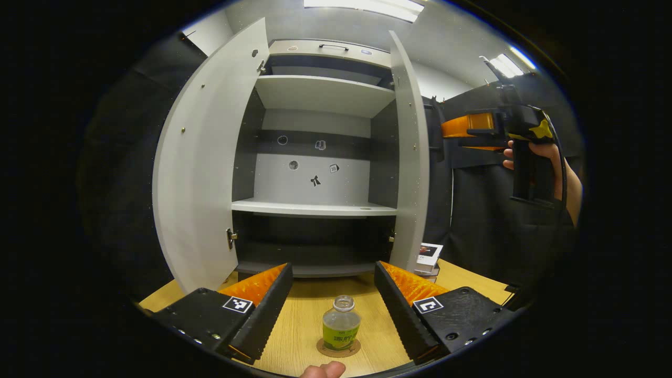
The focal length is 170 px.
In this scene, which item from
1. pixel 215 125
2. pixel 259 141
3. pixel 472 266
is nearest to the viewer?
pixel 215 125

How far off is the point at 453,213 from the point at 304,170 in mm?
1353

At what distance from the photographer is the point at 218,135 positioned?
0.822 ft

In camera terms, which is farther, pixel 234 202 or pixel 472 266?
pixel 472 266

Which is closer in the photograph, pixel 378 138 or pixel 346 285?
pixel 346 285

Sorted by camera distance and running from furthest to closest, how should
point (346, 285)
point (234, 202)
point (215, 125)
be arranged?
1. point (346, 285)
2. point (234, 202)
3. point (215, 125)

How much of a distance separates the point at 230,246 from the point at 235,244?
5.1 centimetres

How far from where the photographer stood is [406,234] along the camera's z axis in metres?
0.396

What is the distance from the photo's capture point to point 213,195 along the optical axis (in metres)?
0.261

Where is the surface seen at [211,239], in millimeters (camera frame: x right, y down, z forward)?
(-246, 104, 246)

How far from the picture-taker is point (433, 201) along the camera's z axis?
127.5 cm

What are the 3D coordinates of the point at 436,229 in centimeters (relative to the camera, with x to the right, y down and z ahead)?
(86.6, 37.7, 132.0)

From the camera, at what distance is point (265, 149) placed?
2.032ft

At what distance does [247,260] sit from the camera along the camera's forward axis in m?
0.418

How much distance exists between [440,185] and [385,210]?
43.01 inches

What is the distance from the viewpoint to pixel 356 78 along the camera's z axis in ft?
1.867

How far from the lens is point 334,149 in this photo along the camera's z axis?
0.681 metres

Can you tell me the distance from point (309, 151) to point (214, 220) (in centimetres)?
48.1

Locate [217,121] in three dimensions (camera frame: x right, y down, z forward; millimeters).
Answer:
(-229, -151, 227)

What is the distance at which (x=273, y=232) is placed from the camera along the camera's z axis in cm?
63.8

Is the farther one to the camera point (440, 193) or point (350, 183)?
point (440, 193)

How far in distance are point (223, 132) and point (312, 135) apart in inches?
16.65

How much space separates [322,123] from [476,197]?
4.166 ft
